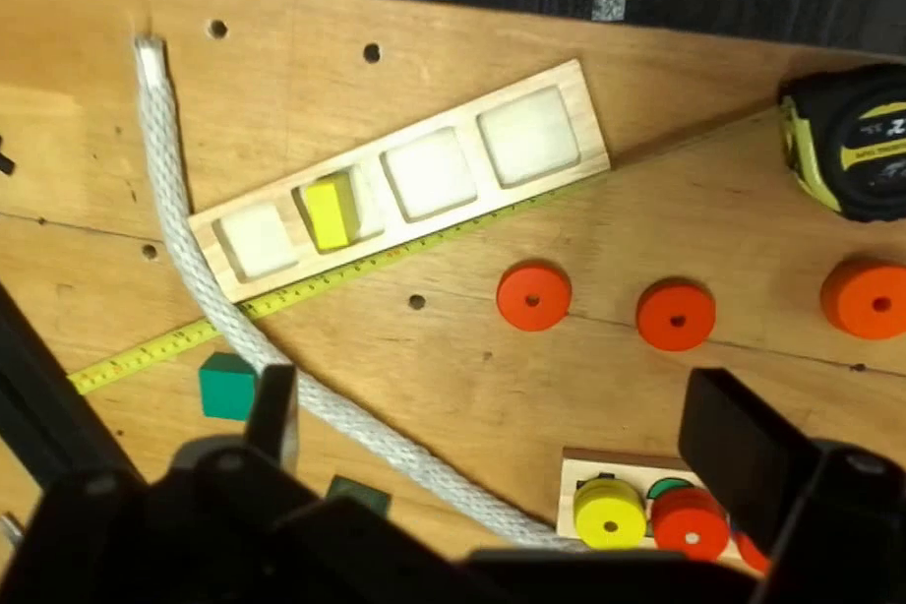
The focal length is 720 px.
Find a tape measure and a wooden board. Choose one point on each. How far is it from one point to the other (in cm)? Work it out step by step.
Tape measure: pixel (881, 121), depth ≈ 28.1 cm
Wooden board: pixel (497, 195), depth ≈ 35.4 cm
Gap in the image plane ≈ 13.6 cm
Depth gap = 35.4 - 28.1 = 7.3 cm
Total distance = √(gap in the image plane² + depth gap²) = √(13.6² + 7.3²) = 15.4 cm
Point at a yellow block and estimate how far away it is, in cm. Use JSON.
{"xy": [331, 195], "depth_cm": 36.5}
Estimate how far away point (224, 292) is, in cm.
41.4
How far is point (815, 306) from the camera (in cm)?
34.6
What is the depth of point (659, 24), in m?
1.088
